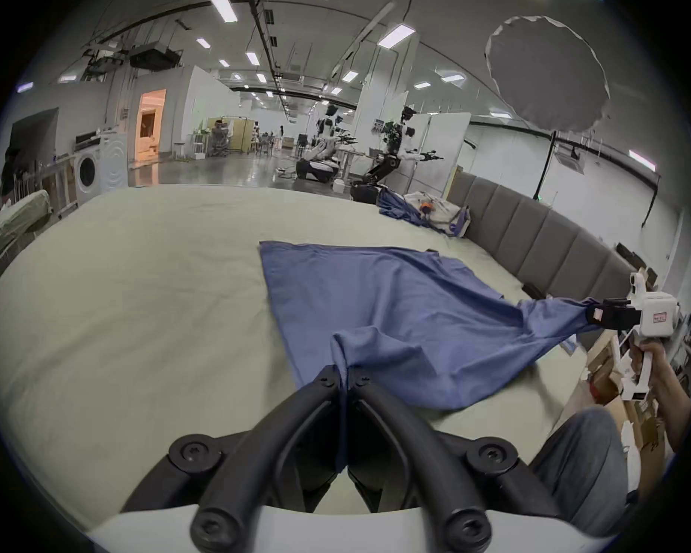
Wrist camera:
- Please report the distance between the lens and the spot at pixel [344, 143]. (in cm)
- 358.1 centimeters, roughly.
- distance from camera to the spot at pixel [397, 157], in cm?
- The spot at pixel [397, 157] sits about 241.0 centimeters away.
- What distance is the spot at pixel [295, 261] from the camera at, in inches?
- Somewhere near 16.0 inches.
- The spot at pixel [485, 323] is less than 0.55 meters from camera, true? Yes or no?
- Yes.
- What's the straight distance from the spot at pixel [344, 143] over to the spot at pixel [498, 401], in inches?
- About 171.0 inches.
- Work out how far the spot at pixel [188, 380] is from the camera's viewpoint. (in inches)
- Roughly 6.6 inches.
